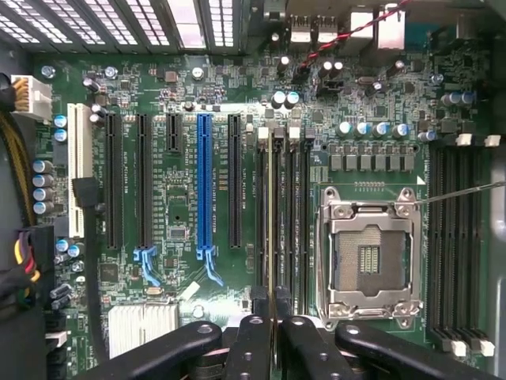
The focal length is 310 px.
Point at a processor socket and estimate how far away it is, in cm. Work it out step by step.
Pixel: (369, 256)
Opposite edges: (368, 201), (369, 318)
Span in pixels = sqrt((369 - 368)**2 + (318 - 201)**2) = 117 px
True span ~ 8.3 cm
Distance = focal length * true span / span in pixels = 310 * 8.3 / 117 = 22.0 cm
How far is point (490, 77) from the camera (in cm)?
22.6
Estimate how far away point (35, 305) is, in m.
0.19
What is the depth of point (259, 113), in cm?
21.7
